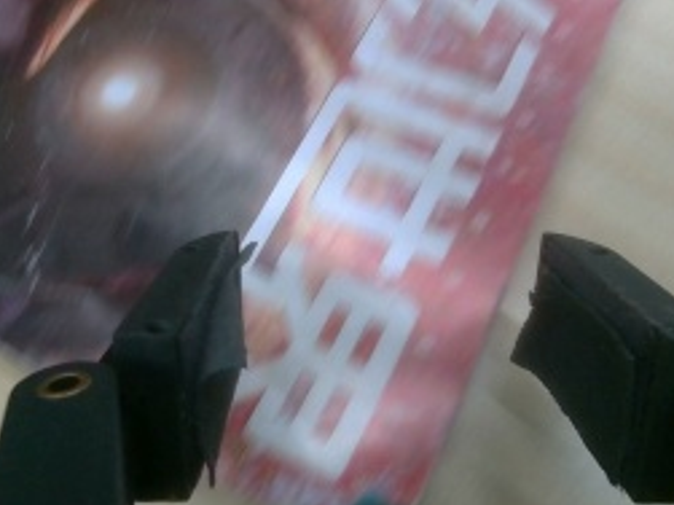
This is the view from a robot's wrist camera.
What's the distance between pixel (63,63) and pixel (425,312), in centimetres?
11 cm
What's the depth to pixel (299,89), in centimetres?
14 cm
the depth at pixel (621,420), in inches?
3 in
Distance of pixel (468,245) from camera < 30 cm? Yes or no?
yes
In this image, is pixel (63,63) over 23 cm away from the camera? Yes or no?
no
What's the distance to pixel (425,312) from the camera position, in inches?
5 in
